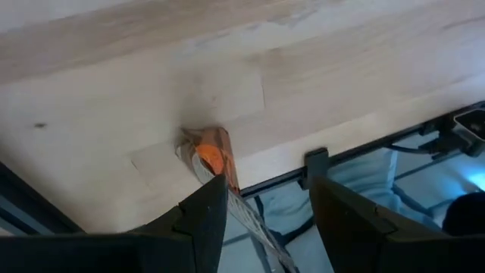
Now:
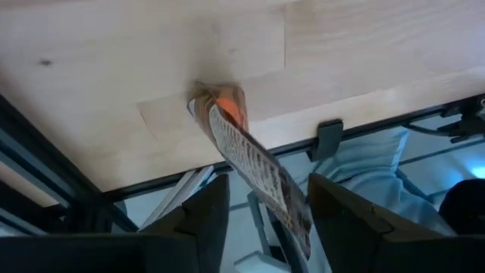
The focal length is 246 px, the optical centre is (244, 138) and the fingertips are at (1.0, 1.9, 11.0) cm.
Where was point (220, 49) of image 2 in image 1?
[202, 98]
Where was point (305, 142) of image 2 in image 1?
[295, 172]
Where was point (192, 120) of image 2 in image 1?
[181, 164]
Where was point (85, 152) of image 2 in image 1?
[78, 203]
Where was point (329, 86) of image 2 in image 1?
[309, 119]
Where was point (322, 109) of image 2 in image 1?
[306, 140]
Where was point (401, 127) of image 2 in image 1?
[384, 148]
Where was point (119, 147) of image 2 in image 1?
[112, 196]
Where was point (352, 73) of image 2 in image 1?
[329, 105]
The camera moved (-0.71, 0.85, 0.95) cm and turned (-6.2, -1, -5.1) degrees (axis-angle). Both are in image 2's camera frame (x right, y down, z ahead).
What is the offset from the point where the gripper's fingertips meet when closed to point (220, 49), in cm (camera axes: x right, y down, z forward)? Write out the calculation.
Same point in image 1: (202, 98)
Lens distortion: small
Without the rotation = (202, 98) rotated by (6.2, 1, 5.1) degrees = (210, 67)
Shift in y = 67 − 49 = 18 px
Pixels from centre = 67 − 138 = -71 px
Depth = (focal length × move down − pixels from centre × move ahead) ÷ shift = (246 × 0.85 − (-71) × 0.95) ÷ 18 = (209.1 − (-67.45)) ÷ 18 = 276.55 ÷ 18 = 15.4 cm
Right of the camera = (x − centre x) × depth ÷ focal length = (220 − 244) × 15.4 ÷ 246 = -1.5 cm
Down from the camera = (y − centre y) × depth ÷ focal length = (49 − 138) × 15.4 ÷ 246 = -5.6 cm
From the fingertips = (right, down, depth) − fingertips = (-1.5, -5.6, 15.4) − (1.0, 1.9, 11.0) = (-2.5, -7.5, 4.4) cm
If I closed now, would that point be between the fingertips? no
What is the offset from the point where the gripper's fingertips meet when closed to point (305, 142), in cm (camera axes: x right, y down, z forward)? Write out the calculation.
Same point in image 1: (295, 172)
Lens distortion: small
Without the rotation = (295, 172) rotated by (6.2, 1, 5.1) degrees = (297, 150)
Shift in x = 297 − 305 = -8 px, too small to triangulate
Estimated depth ≈ 25.6 cm
Right of the camera = (x − centre x) × depth ÷ focal length = (305 − 244) × 25.6 ÷ 246 = 6.3 cm
Down from the camera = (y − centre y) × depth ÷ focal length = (142 − 138) × 25.6 ÷ 246 = 0.4 cm
From the fingertips = (right, down, depth) − fingertips = (6.3, 0.4, 25.6) − (1.0, 1.9, 11.0) = (5.3, -1.5, 14.6) cm
If I closed now, would that point be between the fingertips? no
